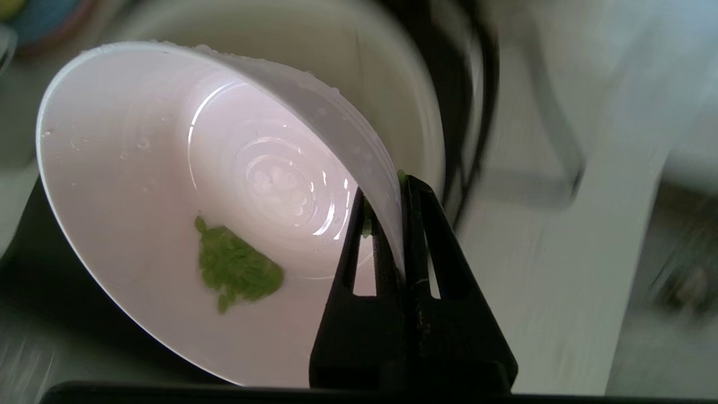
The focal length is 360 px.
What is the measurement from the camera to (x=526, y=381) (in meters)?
0.38

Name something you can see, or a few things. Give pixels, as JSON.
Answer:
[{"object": "bowl", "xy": [129, 185]}]
